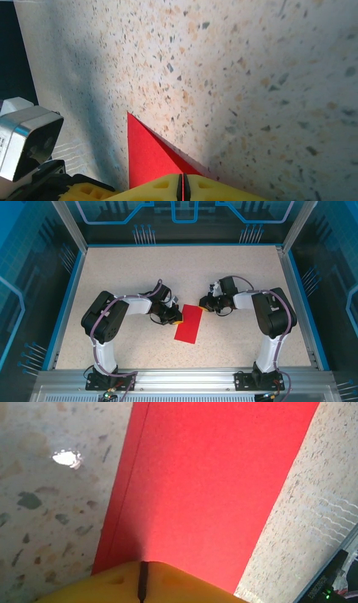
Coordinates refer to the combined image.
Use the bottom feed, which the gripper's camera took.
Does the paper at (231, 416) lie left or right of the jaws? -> right
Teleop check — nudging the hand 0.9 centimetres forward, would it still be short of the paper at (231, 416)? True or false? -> true
